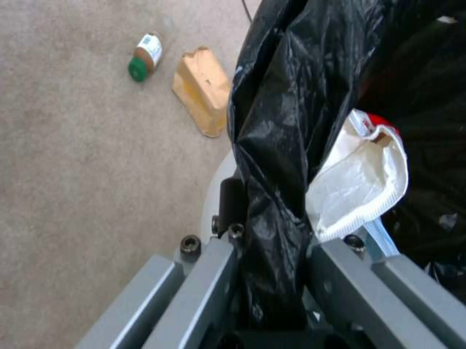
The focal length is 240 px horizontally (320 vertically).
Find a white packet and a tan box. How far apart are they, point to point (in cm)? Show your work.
White packet: pixel (358, 184), depth ~ 17.0 cm
Tan box: pixel (203, 89), depth ~ 55.3 cm
Difference in the image plane ~ 21.8 cm
Depth difference = 55.3 - 17.0 = 38.3 cm
Straight-line distance = sqrt(difference in the image plane**2 + depth difference**2) = sqrt(21.8**2 + 38.3**2) = 44.1 cm
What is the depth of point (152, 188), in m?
0.500
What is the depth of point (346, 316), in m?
0.075
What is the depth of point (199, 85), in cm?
55.3
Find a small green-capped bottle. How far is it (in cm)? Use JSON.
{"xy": [144, 56], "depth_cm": 53.3}
